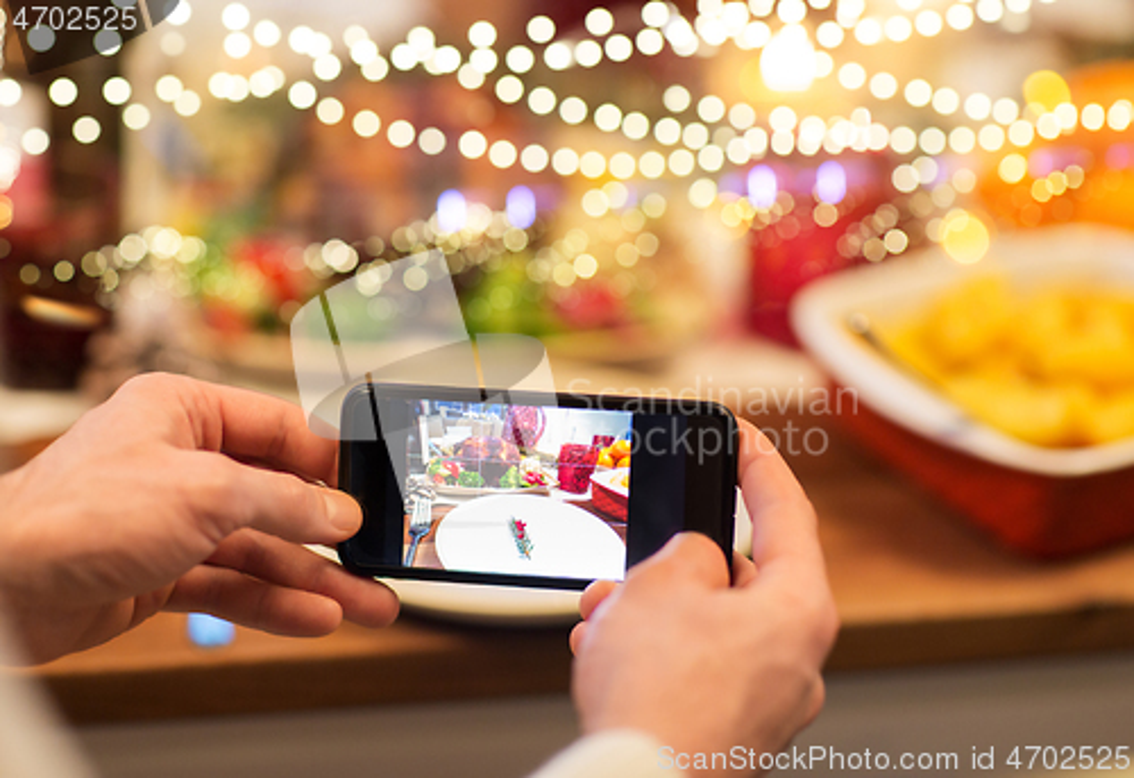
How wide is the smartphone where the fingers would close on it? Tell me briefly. Probably around 0.060 m.
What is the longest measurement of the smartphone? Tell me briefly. Best guess, 0.123 m.
